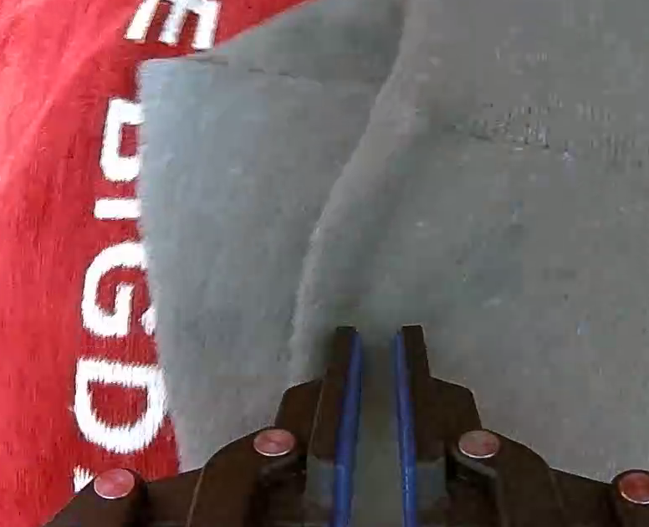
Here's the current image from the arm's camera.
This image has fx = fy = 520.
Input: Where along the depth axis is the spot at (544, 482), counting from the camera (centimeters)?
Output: 6.6
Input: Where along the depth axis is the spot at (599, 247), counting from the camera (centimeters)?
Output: 12.3
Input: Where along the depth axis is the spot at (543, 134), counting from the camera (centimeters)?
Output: 12.7
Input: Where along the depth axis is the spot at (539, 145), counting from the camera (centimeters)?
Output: 12.7
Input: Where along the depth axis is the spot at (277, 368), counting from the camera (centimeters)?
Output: 13.3
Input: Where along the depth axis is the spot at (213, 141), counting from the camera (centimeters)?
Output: 14.4
